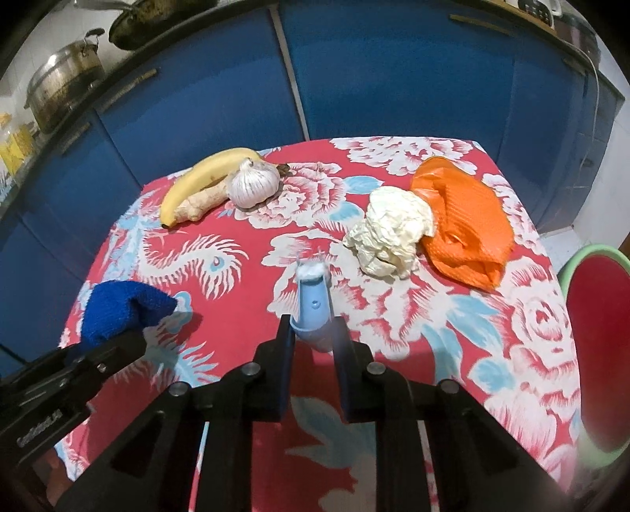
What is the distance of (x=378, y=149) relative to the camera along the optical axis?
263mm

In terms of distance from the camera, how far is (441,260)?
14.4cm

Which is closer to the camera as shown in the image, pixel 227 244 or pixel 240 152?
pixel 227 244

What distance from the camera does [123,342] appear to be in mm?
106

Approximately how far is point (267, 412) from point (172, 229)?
25.4 centimetres

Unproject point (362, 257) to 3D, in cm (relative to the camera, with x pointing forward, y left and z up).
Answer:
(15.4, -3.2, 0.2)

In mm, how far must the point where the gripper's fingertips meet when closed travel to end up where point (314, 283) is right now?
25

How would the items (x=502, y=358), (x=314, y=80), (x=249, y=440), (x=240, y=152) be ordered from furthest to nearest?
(x=314, y=80) → (x=240, y=152) → (x=502, y=358) → (x=249, y=440)

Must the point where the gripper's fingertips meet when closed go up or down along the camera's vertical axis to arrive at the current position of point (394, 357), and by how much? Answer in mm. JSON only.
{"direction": "down", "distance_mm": 19}

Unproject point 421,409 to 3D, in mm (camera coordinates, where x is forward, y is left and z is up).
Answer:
(64, -36, -50)

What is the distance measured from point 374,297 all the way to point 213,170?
236 mm

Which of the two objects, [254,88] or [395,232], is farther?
[254,88]

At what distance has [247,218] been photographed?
8.86 inches

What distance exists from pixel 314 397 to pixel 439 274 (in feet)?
0.37

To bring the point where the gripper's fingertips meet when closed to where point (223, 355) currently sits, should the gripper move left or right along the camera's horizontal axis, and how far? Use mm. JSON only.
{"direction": "left", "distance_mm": 62}

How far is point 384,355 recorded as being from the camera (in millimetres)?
128

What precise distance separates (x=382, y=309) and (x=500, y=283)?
92 mm

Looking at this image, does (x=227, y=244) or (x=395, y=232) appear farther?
(x=227, y=244)

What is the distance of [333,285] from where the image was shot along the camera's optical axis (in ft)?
0.53

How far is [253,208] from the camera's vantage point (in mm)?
234

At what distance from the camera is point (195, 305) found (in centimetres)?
17.6

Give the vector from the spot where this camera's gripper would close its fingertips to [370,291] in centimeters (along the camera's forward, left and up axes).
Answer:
(2.5, -3.6, 1.6)

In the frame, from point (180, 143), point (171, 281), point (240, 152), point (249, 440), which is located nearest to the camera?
point (249, 440)

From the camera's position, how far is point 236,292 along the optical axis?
175mm

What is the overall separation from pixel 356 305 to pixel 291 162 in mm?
200

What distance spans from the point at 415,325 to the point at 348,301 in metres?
0.05

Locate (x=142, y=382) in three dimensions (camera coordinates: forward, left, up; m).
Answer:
(0.141, 0.138, -0.098)
